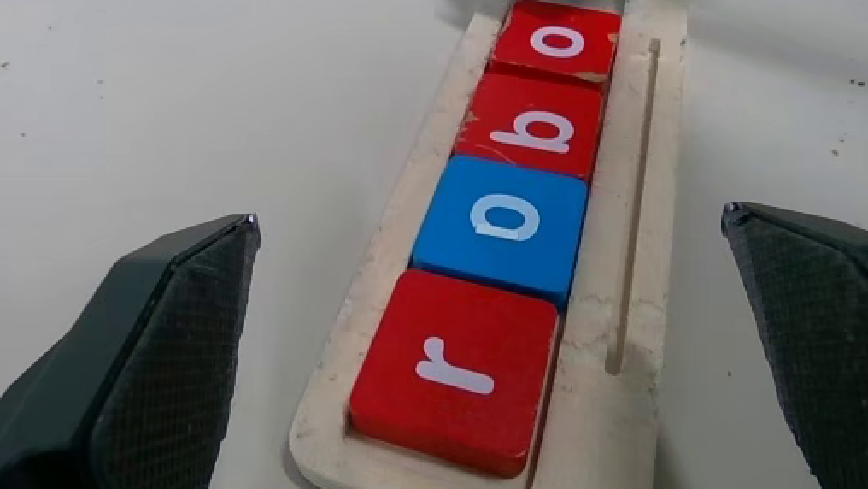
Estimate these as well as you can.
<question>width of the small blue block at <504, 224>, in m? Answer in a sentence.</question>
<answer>For the small blue block at <504, 224>, the width is 0.031 metres.</answer>
